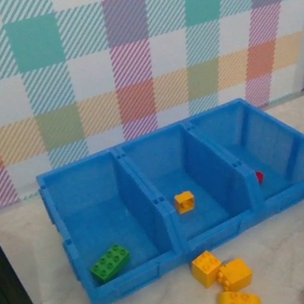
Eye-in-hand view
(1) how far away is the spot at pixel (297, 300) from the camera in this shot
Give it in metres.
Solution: 0.498 m.
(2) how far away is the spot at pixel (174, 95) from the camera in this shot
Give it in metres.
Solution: 0.804 m.
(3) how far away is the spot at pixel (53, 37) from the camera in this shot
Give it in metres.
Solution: 0.610 m.
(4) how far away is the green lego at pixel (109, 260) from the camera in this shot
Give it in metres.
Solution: 0.550 m.
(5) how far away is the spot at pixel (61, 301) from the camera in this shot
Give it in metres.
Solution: 0.522 m.
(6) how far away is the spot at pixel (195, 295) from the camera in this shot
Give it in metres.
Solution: 0.516 m.
